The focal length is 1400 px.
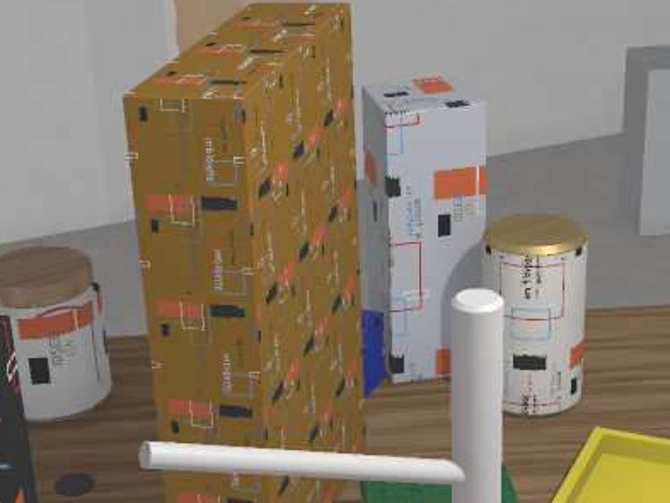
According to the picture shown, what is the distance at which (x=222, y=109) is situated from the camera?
0.64 meters

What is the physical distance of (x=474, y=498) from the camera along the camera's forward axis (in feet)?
1.91

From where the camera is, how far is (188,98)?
64.3cm

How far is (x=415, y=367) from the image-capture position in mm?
987

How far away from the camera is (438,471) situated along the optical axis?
0.57 meters

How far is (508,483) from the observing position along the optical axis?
2.648 feet

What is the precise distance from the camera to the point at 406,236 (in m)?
0.95

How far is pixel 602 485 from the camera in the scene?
0.85m

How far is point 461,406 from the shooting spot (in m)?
0.57
